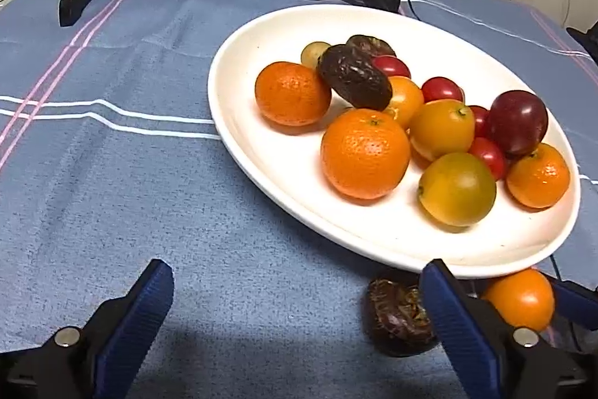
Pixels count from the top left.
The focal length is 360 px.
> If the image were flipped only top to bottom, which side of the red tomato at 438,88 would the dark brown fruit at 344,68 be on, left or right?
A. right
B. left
B.
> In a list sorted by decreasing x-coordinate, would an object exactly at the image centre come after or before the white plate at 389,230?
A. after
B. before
A.
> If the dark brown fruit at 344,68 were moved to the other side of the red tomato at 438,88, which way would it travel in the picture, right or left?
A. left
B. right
B.
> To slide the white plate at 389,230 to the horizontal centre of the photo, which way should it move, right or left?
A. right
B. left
B.
